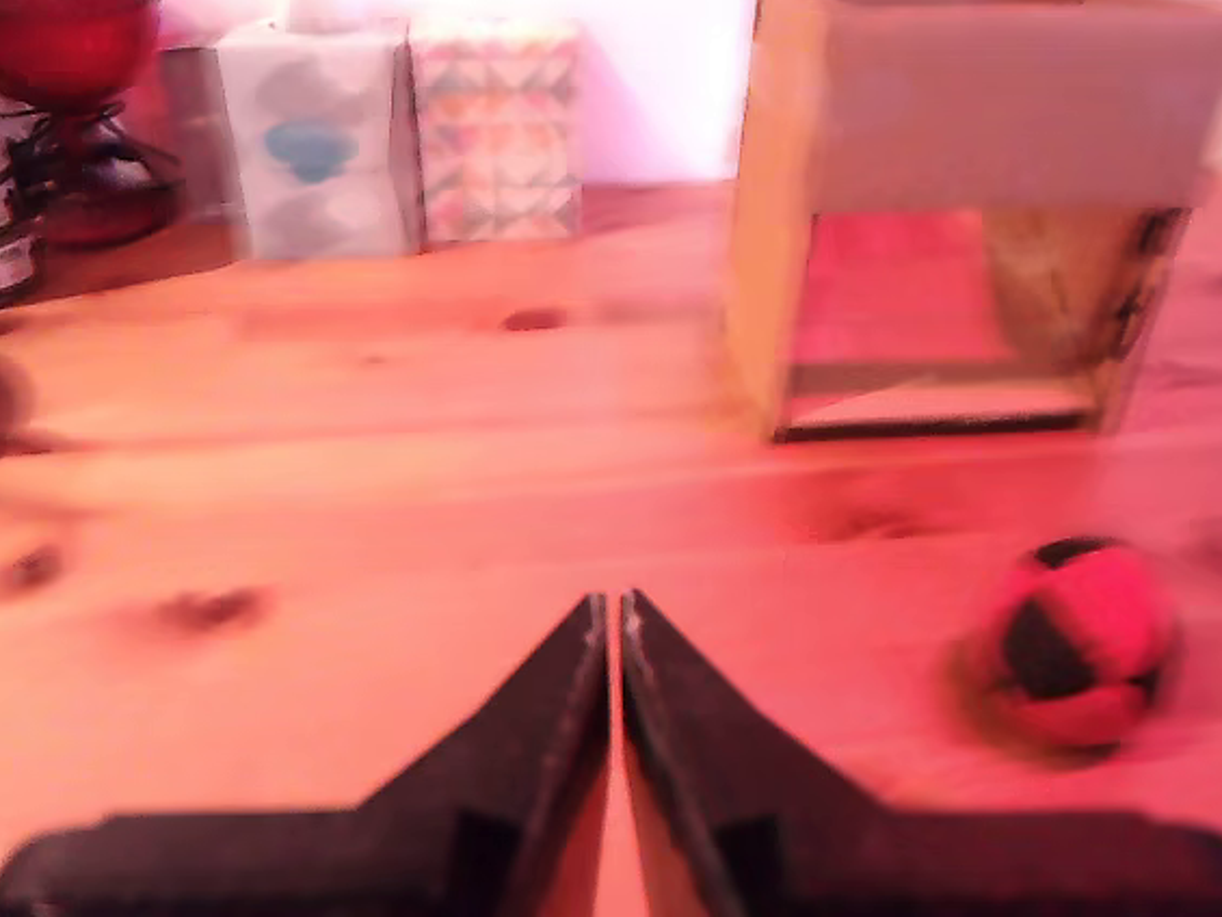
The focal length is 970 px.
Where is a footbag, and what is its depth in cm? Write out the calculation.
Location: (1078, 641)
Edges: (1025, 733), (1138, 554)
Size in the image = √((1138 - 1025)² + (733 - 554)²) = 212 px
Physical size ≈ 6.3 cm
Depth = focal length · physical size / size in the image = 970 · 6.3 / 212 = 28.8 cm
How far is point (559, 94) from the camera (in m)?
0.595
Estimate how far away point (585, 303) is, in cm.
55.3
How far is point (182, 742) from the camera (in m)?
0.296
